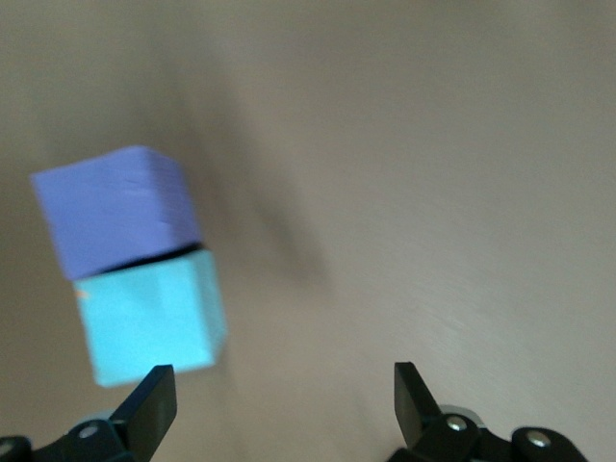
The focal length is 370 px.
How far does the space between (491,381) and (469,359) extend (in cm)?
2.2

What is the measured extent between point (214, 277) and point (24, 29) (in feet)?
0.695

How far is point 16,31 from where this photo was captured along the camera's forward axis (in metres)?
0.251

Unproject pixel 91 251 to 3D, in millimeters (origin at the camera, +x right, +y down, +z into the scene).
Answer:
(-115, 10, 194)

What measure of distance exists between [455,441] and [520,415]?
0.688 ft

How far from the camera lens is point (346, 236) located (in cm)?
25.4

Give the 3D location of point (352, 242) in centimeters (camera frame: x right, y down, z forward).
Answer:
(2.9, 0.7, 25.4)

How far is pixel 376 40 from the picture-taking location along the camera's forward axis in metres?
0.247

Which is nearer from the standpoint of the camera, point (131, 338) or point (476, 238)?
point (131, 338)

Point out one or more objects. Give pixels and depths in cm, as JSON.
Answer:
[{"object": "light blue block", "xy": [149, 322], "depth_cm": 20.0}, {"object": "purple block", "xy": [116, 207], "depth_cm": 19.3}]

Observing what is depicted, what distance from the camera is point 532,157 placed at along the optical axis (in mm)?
249

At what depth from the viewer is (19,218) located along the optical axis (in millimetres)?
257

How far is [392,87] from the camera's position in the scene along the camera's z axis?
0.248m

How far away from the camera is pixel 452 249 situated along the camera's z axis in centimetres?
25.3

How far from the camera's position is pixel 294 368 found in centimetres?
26.0

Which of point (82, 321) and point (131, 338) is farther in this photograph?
point (82, 321)

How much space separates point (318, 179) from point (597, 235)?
194 mm
